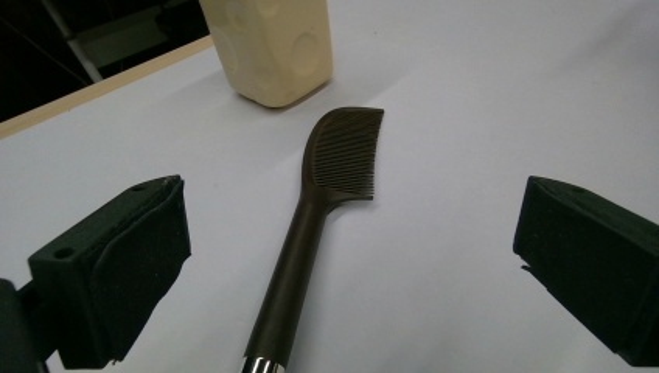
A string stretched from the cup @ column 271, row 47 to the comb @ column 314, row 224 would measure 14.7 cm.
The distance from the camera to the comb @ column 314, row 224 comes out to 19.1 cm.
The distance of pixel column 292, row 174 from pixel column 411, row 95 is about 13.2 cm.
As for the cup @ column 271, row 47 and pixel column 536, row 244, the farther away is the cup @ column 271, row 47.
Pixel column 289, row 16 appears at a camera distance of 25.2 cm.
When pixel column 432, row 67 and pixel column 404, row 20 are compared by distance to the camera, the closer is pixel column 432, row 67.
